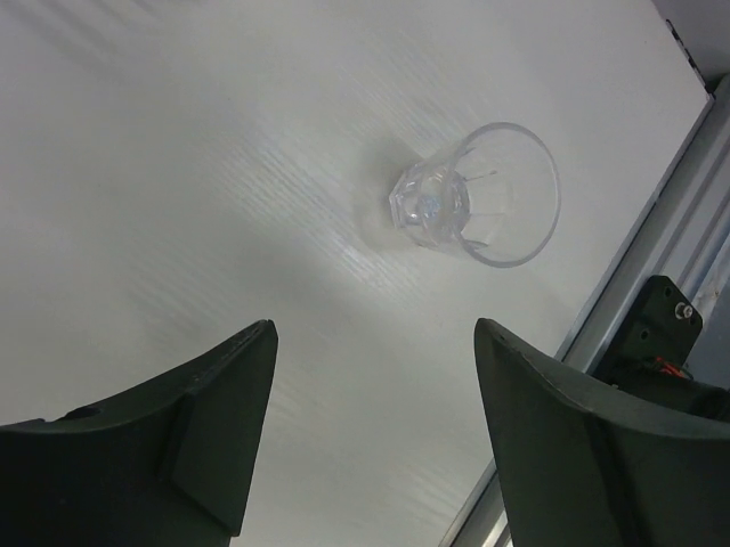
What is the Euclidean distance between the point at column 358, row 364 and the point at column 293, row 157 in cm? Roughly 11.7 centimeters in a straight line.
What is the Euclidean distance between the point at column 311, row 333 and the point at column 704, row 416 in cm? About 23.9 centimeters.
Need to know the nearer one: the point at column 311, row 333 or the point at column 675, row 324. That would be the point at column 311, row 333.
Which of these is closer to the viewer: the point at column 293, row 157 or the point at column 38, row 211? The point at column 38, row 211, I think.
